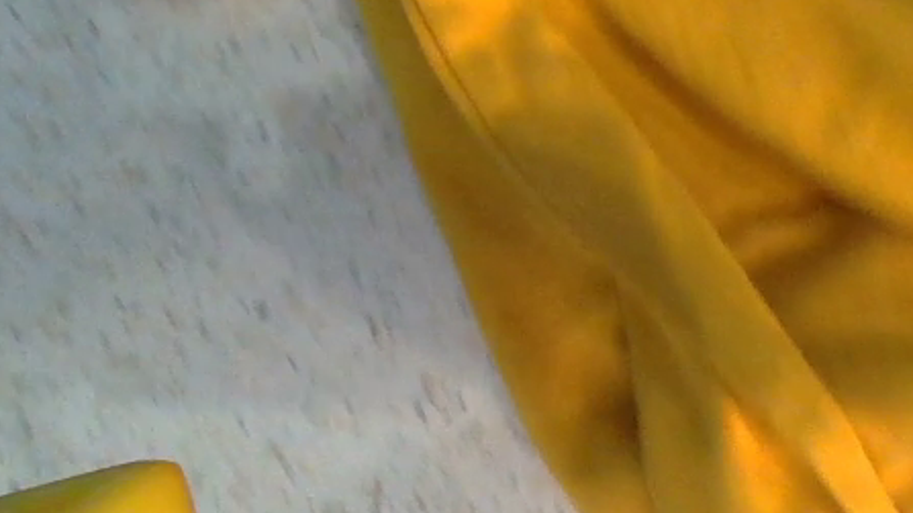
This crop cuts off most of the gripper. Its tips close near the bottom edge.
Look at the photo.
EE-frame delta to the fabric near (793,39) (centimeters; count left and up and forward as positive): (-4.3, 3.3, 8.9)
